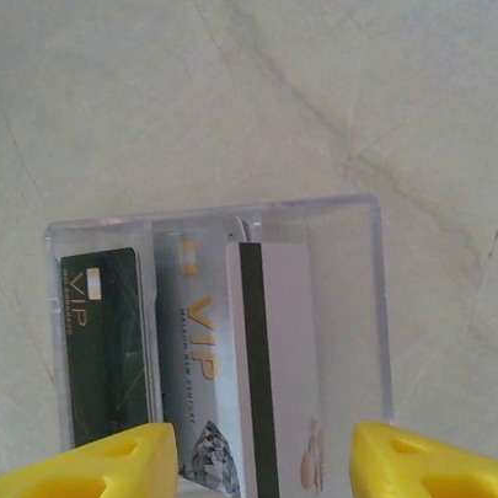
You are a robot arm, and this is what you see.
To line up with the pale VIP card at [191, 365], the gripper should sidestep left.
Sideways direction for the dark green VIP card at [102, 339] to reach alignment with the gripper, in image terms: right.
